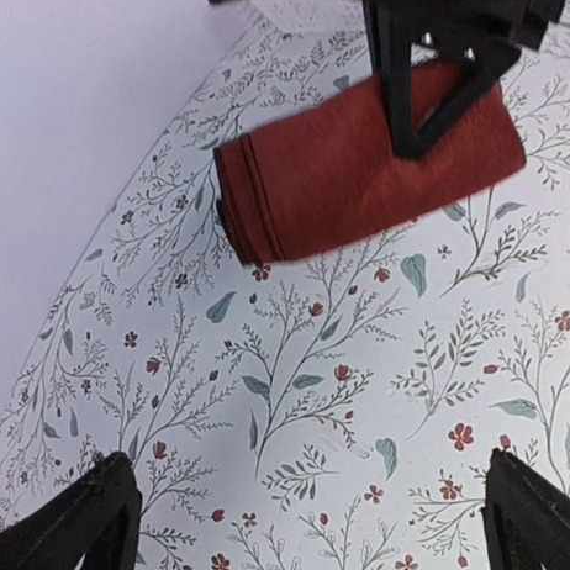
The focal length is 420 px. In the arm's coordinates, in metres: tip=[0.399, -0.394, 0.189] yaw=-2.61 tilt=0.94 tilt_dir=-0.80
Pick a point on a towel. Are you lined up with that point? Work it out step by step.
Towel: at (315, 181)
Going straight down, the gripper lands at: (398, 465)
Offset right in the picture ≈ -0.011 m
Offset up in the picture ≈ 0.120 m
Picture right, in the arm's axes = (cos(yaw), sin(yaw)) = (cos(-2.61), sin(-2.61)) = (-0.862, -0.507)
Picture up, in the arm's axes = (-sin(yaw), cos(yaw)) = (0.507, -0.862)
Move = offset right × picture right + offset up × picture up = -0.011 × (-0.862, -0.507) + 0.120 × (0.507, -0.862) = (0.070, -0.098) m
Target = tip + move = (0.399, -0.394) + (0.070, -0.098) = (0.469, -0.492) m
Length of the move = √(0.070² + (-0.098)²) = 0.120 m
Lined up (within 0.02 m)? 0.120 ≥ 0.02, so no
